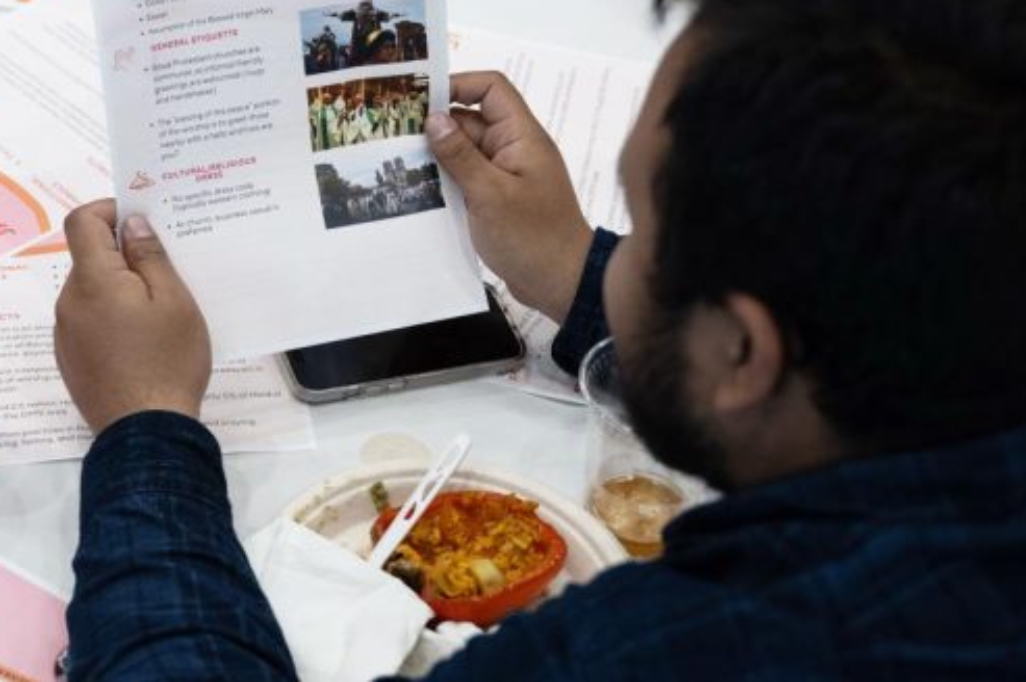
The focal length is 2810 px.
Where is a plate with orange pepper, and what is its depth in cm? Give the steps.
Position in the image: (465, 539)
Edges: (290, 506), (621, 562)
Span in pixels = sqrt((621 - 290)**2 + (562 - 506)**2) = 336 px
Real span ~ 17.7 cm
Depth = focal length * real span / span in pixels = 2810 * 17.7 / 336 = 148.0 cm
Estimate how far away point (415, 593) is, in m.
1.46
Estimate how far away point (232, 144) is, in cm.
156.9
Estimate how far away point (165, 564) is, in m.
1.41
